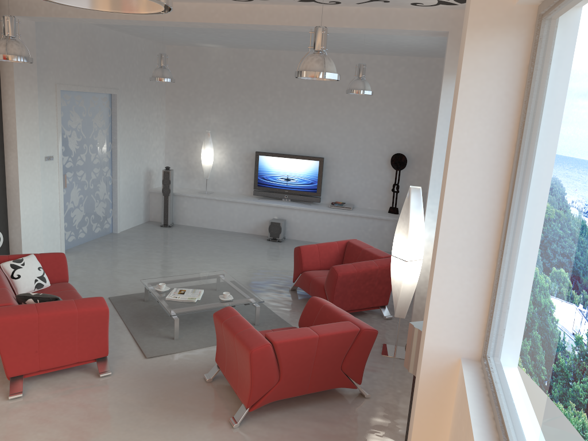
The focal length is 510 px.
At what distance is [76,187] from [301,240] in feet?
13.3

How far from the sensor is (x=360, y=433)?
4008 millimetres

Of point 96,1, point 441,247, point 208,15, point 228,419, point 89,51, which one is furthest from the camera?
point 89,51

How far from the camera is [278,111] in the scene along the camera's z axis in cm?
995

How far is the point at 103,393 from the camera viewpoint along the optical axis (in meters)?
4.30

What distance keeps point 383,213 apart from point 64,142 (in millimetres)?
5537

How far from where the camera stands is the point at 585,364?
52.0 inches

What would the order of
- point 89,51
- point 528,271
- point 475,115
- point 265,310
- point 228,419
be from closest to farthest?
point 528,271, point 475,115, point 228,419, point 265,310, point 89,51

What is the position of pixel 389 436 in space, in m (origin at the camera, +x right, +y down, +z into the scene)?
(0.75, 1.70, 3.99)

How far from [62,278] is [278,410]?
2992 millimetres

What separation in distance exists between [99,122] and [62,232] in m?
2.01

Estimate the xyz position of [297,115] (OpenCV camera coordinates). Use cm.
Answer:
(7, -204, 987)

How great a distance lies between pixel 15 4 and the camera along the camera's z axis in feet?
20.0

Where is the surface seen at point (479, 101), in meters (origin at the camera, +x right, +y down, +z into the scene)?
(0.91, -0.58, 2.49)

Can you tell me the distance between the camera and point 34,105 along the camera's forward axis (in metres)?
6.69

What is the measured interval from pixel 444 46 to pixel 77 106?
568 centimetres

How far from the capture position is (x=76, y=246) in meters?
8.32

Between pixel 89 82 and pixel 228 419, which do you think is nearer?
pixel 228 419

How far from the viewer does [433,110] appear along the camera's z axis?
9256 millimetres

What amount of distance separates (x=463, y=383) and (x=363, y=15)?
3918 millimetres

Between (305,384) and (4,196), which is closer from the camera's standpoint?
(305,384)

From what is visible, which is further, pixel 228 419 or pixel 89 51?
pixel 89 51

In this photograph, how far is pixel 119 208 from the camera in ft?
30.3
